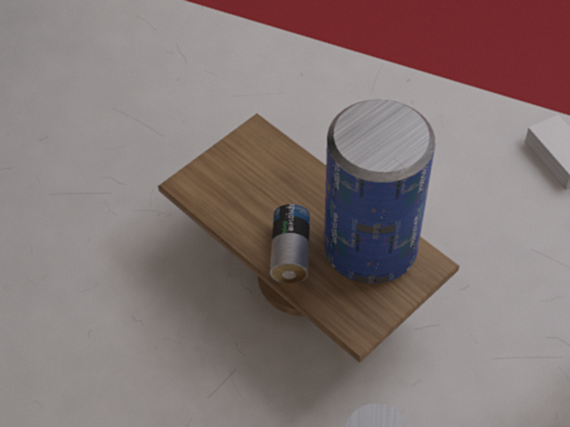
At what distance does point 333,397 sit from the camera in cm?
70.3

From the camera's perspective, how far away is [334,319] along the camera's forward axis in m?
0.658

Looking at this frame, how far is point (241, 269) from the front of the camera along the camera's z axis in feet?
2.525

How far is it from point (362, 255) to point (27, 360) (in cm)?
26.8

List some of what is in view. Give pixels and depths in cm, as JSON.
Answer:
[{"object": "battery", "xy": [290, 244], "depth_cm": 66.4}]

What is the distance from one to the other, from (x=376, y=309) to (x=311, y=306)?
0.145 ft

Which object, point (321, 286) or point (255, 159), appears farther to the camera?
point (255, 159)

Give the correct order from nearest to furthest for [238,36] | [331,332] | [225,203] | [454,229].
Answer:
1. [331,332]
2. [225,203]
3. [454,229]
4. [238,36]

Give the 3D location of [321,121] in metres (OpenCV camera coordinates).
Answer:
(0.032, -0.081, 0.860)

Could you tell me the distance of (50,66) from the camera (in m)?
0.906

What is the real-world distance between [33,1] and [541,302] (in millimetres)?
562

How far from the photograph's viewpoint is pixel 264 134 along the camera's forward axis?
2.482 ft

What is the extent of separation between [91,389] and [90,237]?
0.136 m

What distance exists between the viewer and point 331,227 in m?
0.645

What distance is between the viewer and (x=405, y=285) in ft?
2.210

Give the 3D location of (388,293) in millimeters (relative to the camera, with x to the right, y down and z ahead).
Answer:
(71, 55, 670)

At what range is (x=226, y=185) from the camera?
2.387 ft

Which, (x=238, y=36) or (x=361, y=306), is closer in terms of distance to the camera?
(x=361, y=306)
